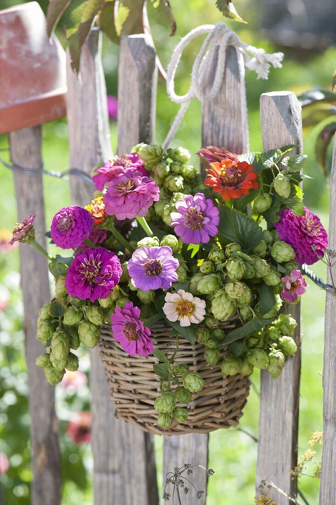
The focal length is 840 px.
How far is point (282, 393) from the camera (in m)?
1.194
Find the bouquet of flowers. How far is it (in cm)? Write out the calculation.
Position in the image: (183, 262)
Opposite edges: (39, 318), (311, 215)
Size in the image = sqrt((311 - 39)^2 + (318 - 215)^2) = 291 px
True size ≈ 35.8 cm
Depth = focal length * true size / size in the image = 840 * 35.8 / 291 = 103.3 cm
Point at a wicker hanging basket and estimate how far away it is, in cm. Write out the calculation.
Position in the image: (146, 385)
Opposite edges: (104, 367), (243, 406)
Size in the image = sqrt((243 - 104)^2 + (406 - 367)^2) = 144 px
True size ≈ 18.5 cm
Depth = focal length * true size / size in the image = 840 * 18.5 / 144 = 107.9 cm
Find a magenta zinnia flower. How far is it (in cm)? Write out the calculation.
Position in the image: (303, 235)
Opposite edges: (283, 210), (320, 256)
Size in the image = sqrt((320 - 283)^2 + (256 - 210)^2) = 59 px
True size ≈ 7.2 cm
Depth = focal length * true size / size in the image = 840 * 7.2 / 59 = 102.5 cm
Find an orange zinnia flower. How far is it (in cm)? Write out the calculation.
Position in the image: (231, 178)
Opposite edges: (208, 176), (256, 181)
Size in the image = sqrt((256 - 208)^2 + (181 - 176)^2) = 48 px
True size ≈ 5.9 cm
Depth = focal length * true size / size in the image = 840 * 5.9 / 48 = 103.2 cm
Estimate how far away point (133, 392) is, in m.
1.091
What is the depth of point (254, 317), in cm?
103.4
